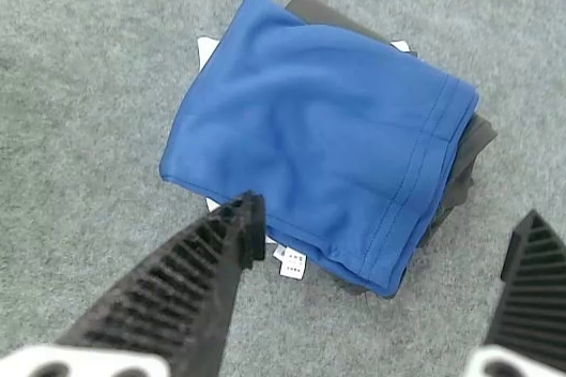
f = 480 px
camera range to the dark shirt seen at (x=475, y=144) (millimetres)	309
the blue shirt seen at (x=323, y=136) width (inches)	6
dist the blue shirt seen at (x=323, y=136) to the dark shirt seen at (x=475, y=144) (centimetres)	10
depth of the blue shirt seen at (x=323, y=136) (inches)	11
